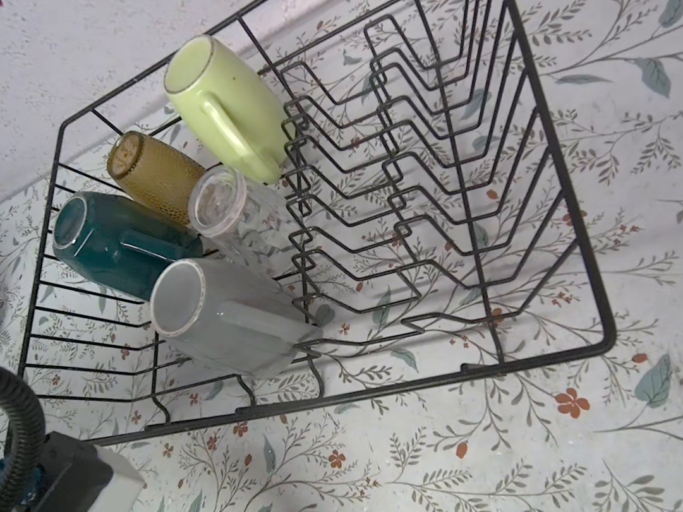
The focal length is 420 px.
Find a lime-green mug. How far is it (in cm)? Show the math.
Position in the image: (222, 98)
Opposite edges: (201, 140), (263, 81)
Apparent size = sqrt((263 - 201)**2 + (140 - 81)**2) = 86 px
Physical size ~ 7.4 cm
Distance from the camera = focal length * physical size / apparent size = 420 * 7.4 / 86 = 36.1 cm
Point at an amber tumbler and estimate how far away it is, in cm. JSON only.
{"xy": [151, 169], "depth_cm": 41.8}
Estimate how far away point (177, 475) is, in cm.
42.1
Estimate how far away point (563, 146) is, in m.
0.33
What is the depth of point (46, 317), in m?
0.60
